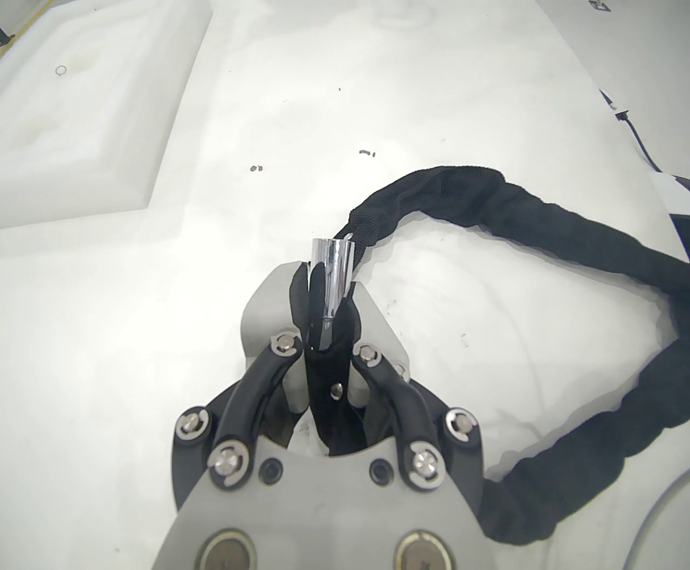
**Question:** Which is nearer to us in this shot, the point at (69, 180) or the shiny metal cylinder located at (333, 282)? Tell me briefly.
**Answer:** the shiny metal cylinder located at (333, 282)

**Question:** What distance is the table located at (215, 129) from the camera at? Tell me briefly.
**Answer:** 204mm, roughly.

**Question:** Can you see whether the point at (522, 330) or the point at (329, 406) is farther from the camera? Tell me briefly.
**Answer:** The point at (522, 330) is the more distant one.

